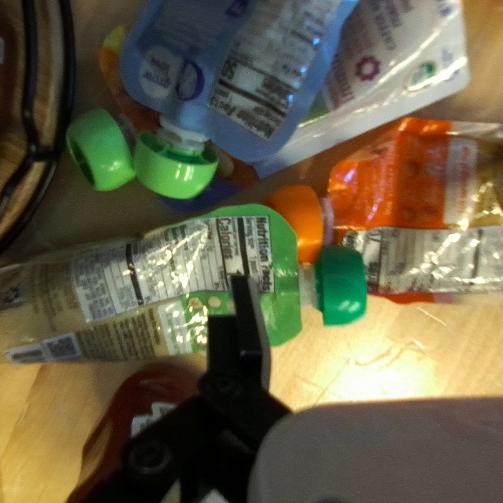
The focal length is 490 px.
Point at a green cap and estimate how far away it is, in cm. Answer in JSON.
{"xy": [339, 266], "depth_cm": 18.6}
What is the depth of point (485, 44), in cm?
19.3
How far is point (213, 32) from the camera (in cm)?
17.1
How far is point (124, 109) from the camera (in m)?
0.198
